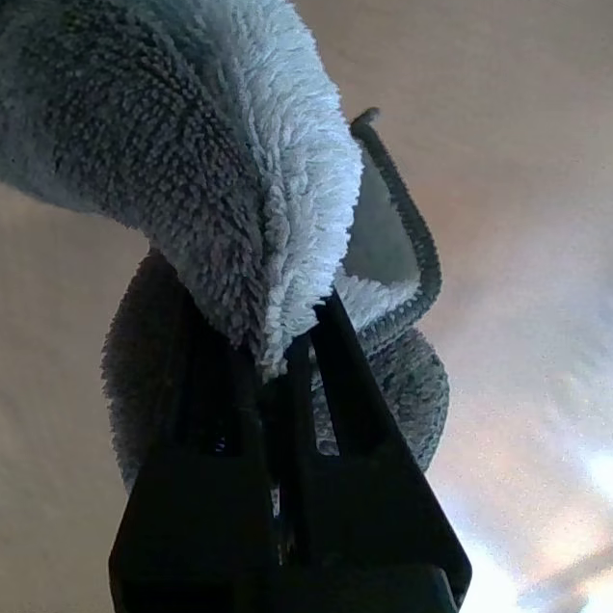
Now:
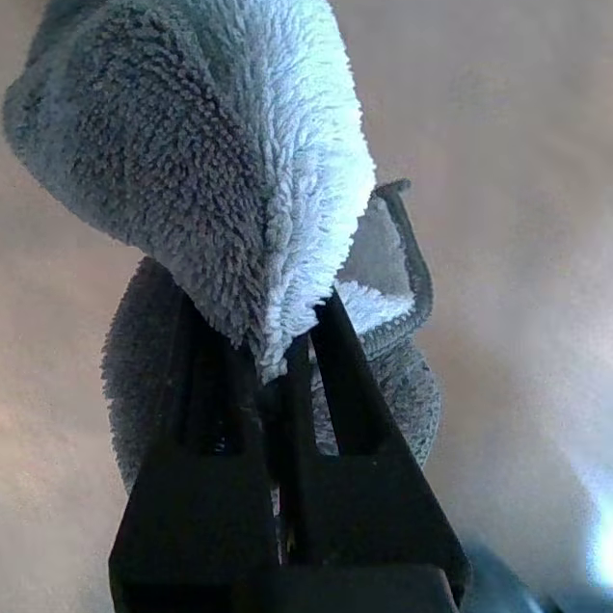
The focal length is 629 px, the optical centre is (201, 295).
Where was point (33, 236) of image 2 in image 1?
out of view
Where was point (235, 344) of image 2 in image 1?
on the gripper
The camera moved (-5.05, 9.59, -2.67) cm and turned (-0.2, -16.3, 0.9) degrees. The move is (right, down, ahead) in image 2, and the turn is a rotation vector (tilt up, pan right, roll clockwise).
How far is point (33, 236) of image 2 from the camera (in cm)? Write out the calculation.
In image 1: out of view, so can't triangulate
Depth by eye ~ 29.6 cm
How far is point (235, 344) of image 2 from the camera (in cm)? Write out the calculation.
In image 1: it moves with the camera, so can't triangulate
Depth by eye ~ 10.0 cm
